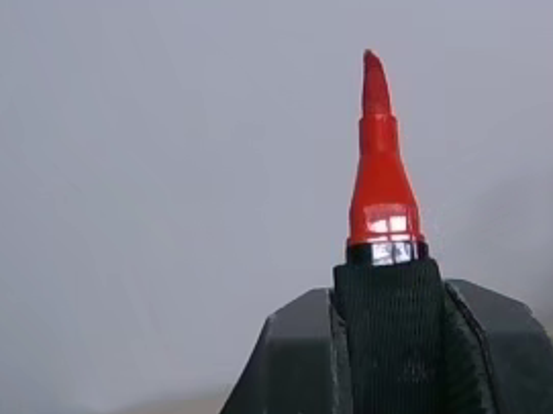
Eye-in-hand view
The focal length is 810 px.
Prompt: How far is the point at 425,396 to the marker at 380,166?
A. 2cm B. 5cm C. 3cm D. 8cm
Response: C. 3cm

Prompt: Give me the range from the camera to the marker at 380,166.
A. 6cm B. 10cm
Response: B. 10cm

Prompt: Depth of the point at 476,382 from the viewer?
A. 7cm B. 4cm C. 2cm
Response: A. 7cm

